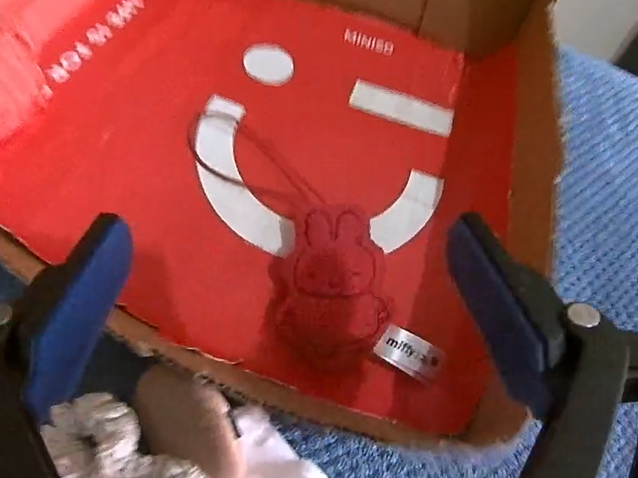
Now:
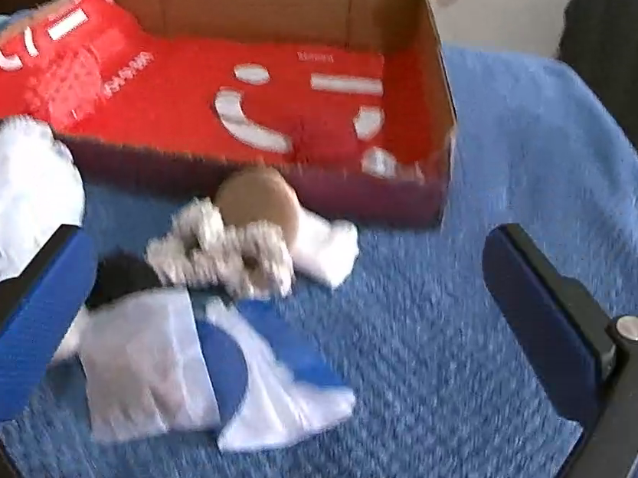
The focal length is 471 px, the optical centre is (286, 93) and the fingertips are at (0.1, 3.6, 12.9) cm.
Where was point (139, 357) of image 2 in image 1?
out of view
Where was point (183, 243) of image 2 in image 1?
[80, 440]
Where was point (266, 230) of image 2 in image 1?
[189, 477]
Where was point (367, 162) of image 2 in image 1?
[381, 348]
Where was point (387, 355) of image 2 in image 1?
out of view
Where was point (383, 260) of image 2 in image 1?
out of view
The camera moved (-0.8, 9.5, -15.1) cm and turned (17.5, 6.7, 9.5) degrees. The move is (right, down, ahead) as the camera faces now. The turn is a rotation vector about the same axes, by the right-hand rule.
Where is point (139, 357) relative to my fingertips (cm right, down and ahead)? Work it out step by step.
In image 1: out of view, so can't triangulate
Depth by eye ≈ 15.9 cm
Right of the camera ≈ -5.8 cm
Down from the camera ≈ 10.4 cm
Offset = (right, down, depth) − fingertips = (-5.8, 10.4, 15.9) − (0.1, 3.6, 12.9) = (-5.9, 6.8, 3.0) cm
Between the fingers? no
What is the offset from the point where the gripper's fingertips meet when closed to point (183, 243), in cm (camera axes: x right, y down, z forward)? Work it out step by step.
In image 1: (80, 440)
Lens distortion: too large to triangulate
Depth by eye ≈ 23.1 cm
Right of the camera ≈ -5.4 cm
Down from the camera ≈ 7.8 cm
Offset = (right, down, depth) − fingertips = (-5.4, 7.8, 23.1) − (0.1, 3.6, 12.9) = (-5.5, 4.2, 10.2) cm
Between the fingers? no
